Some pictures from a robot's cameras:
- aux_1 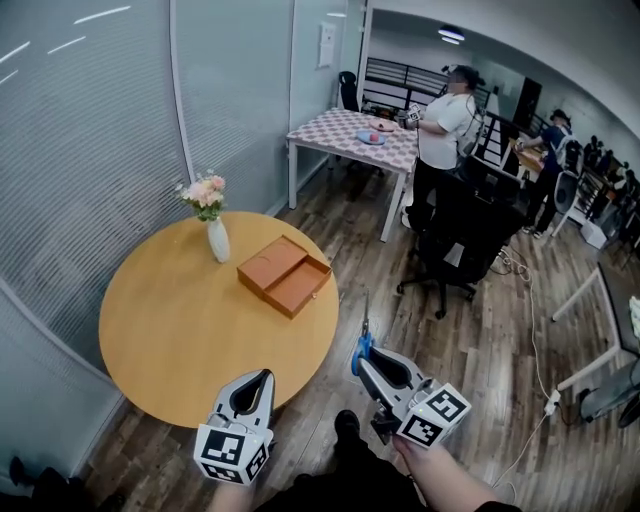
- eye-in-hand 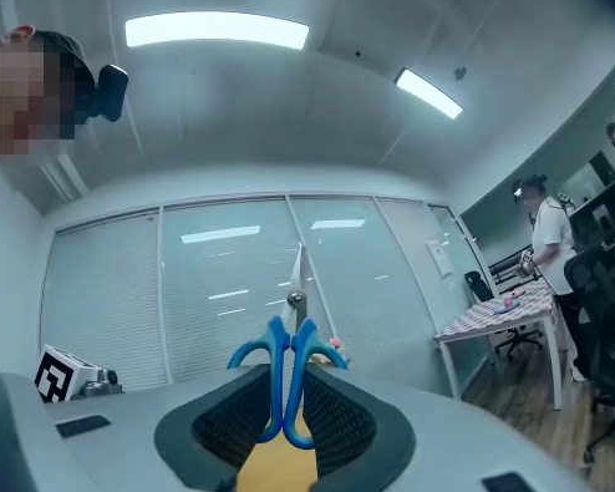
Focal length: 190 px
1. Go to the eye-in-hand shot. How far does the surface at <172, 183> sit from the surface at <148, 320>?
Approx. 1.18 meters
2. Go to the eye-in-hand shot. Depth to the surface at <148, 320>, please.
Approx. 0.85 meters
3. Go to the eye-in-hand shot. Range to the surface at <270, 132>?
Approx. 2.25 meters
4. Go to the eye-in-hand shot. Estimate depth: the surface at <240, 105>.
Approx. 1.87 meters
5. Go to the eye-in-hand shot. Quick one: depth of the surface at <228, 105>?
Approx. 1.81 meters
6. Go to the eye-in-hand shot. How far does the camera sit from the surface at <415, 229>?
Approx. 2.23 meters
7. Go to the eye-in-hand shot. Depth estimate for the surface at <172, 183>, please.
Approx. 1.40 meters
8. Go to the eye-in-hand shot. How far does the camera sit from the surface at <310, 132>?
Approx. 2.49 meters
